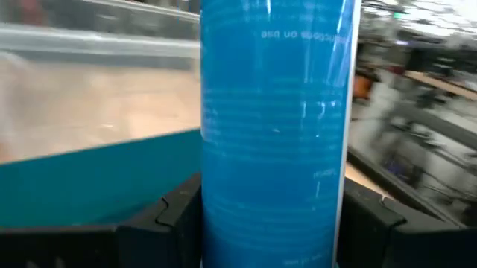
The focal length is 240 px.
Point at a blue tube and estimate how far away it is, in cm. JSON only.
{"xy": [279, 43], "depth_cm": 5.9}
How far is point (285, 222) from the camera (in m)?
0.07
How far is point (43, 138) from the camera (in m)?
0.27
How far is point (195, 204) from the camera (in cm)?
7.6
